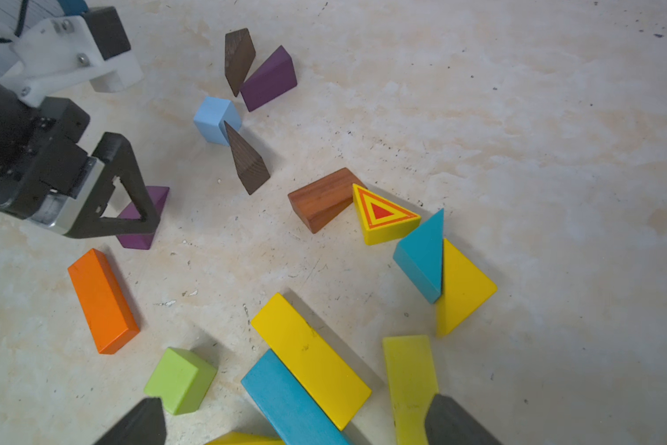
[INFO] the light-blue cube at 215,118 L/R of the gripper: Left.
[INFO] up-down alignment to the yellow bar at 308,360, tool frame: Down: 7 cm.
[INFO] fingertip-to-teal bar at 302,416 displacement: Right: 0 cm, down: 9 cm, forward: 6 cm.
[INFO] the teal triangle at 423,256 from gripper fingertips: 13 cm.
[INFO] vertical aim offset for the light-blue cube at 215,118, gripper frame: Up: 6 cm.
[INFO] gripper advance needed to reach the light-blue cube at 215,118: 23 cm.
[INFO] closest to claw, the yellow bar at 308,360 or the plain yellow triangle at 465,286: The yellow bar.
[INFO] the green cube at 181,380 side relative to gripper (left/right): Left.
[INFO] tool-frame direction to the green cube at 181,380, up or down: Down.
